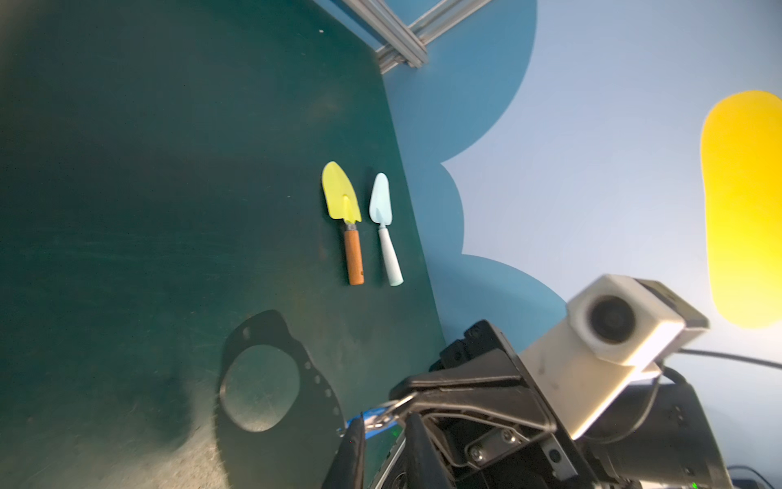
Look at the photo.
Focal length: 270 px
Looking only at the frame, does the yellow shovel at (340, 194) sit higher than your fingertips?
yes
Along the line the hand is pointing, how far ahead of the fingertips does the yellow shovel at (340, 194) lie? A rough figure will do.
37 centimeters
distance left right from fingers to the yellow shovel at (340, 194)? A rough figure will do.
left 6 centimeters
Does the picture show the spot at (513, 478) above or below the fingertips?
below
